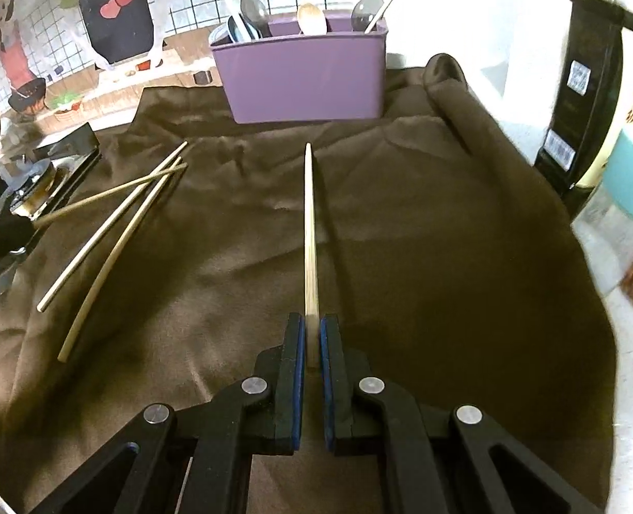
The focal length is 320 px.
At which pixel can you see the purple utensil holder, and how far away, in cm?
(303, 73), 28.9 cm

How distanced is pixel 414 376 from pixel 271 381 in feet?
0.321

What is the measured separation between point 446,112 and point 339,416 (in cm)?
29.9

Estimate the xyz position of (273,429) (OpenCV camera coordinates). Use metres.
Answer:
(-0.011, 0.043, 0.071)

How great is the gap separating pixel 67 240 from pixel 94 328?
0.422 feet

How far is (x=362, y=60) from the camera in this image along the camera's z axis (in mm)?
270

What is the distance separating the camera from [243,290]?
0.201m

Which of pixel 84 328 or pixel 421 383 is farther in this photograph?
pixel 84 328

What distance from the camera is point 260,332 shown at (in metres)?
0.181

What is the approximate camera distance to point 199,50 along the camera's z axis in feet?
1.336

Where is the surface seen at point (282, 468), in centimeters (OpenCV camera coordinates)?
(-1.6, 10.4, 13.1)

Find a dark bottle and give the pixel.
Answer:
(583,97)

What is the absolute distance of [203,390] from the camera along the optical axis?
15.9 centimetres

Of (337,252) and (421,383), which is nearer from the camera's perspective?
(421,383)

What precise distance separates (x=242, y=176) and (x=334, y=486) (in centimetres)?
25.3

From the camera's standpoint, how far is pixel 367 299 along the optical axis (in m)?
0.188

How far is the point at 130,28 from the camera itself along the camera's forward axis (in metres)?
0.368

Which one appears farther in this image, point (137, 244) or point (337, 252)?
point (137, 244)

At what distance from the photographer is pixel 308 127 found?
0.316 m
